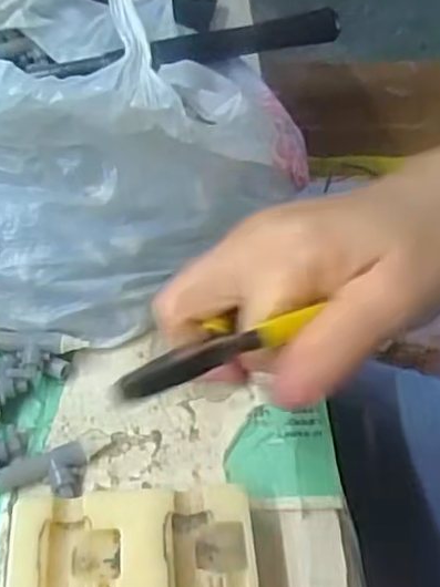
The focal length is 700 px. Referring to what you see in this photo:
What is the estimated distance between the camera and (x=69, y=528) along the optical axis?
0.266 meters

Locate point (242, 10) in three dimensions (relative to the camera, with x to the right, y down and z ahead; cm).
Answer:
(1.7, -21.8, 53.6)

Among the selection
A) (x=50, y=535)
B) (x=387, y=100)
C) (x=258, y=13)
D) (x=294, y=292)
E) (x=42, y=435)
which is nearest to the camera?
(x=294, y=292)

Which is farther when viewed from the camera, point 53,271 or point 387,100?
point 387,100

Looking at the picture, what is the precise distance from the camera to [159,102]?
11.24 inches

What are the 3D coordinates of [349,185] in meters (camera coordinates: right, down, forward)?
(0.150, -0.126, 0.823)

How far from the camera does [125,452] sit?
304mm

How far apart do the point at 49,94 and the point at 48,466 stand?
152 millimetres

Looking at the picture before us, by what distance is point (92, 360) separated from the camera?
0.332 metres

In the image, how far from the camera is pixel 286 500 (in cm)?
29.2

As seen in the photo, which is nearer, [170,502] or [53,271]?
[170,502]

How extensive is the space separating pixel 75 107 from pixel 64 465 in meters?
0.147

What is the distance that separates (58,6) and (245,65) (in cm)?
11.9

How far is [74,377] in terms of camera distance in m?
0.327

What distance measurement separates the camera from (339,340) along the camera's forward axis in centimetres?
20.7

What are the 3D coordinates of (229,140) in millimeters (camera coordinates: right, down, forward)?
(4, -67, 307)

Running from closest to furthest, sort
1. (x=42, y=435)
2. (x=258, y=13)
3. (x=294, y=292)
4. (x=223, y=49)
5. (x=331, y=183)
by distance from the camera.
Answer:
(x=294, y=292) < (x=42, y=435) < (x=223, y=49) < (x=331, y=183) < (x=258, y=13)

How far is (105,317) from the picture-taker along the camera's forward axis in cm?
33.2

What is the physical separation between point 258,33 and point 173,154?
0.380 feet

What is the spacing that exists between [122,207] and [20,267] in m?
0.054

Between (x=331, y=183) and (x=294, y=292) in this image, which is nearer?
(x=294, y=292)

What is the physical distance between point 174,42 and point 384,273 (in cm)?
23.6

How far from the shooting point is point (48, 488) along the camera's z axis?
0.954ft
